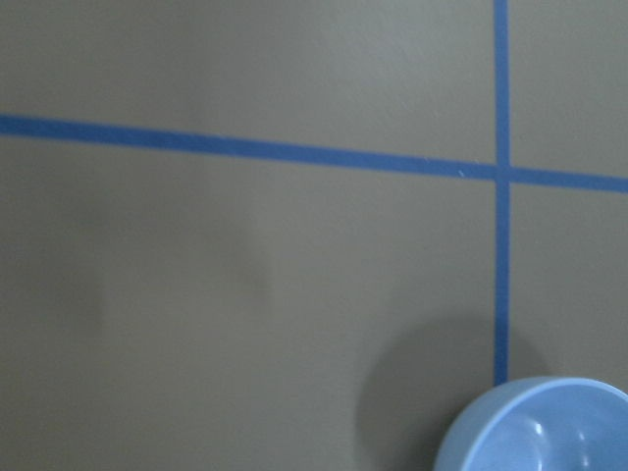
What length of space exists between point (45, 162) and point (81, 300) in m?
0.075

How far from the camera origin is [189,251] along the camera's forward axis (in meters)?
0.253

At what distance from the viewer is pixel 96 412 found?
24.0 centimetres

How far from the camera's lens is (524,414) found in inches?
11.20

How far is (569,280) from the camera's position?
0.311 metres

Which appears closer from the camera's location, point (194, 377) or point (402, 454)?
point (194, 377)

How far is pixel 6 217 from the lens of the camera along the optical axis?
0.232m

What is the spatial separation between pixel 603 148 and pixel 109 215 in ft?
1.071

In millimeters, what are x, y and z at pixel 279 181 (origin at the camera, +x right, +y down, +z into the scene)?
(-20, -33, 266)

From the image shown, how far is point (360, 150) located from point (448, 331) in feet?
0.414

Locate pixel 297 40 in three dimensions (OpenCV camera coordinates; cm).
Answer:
(-1.0, -11.7, 27.0)

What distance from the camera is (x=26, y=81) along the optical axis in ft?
0.775

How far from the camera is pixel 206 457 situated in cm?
25.2

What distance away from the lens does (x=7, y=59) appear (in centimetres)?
23.4

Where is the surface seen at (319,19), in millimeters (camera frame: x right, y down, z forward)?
(3, -131, 273)

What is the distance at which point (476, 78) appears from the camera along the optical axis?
0.297 metres

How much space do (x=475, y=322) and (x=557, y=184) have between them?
0.365 ft

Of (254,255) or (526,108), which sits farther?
(526,108)

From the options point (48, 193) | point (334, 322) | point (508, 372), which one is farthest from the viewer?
point (508, 372)

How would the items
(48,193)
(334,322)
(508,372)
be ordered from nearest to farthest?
(48,193)
(334,322)
(508,372)

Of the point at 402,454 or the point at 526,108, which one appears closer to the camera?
the point at 402,454

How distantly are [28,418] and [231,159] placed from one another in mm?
171

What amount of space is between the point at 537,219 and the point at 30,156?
306 mm
